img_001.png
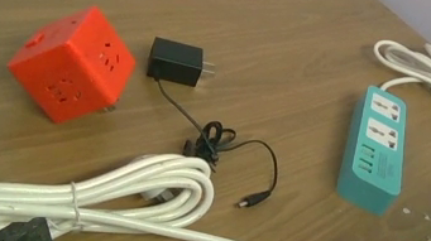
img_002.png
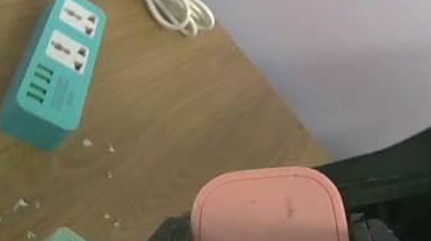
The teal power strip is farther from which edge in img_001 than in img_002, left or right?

left

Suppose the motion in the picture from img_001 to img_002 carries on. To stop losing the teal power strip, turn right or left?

left

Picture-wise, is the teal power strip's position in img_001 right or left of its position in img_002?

right

